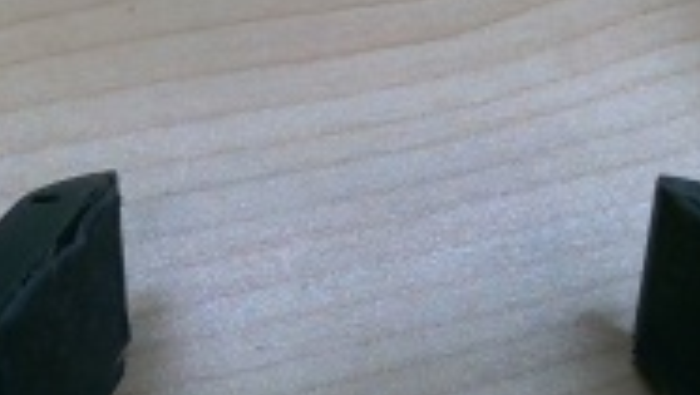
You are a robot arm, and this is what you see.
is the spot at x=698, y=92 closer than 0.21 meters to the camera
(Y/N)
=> Y.
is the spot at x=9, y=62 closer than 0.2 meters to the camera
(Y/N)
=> Y.
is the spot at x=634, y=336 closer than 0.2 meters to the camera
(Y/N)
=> Y.
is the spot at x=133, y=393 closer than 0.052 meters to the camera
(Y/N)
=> N.
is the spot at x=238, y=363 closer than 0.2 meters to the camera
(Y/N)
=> Y.
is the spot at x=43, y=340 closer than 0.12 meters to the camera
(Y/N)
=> Y.
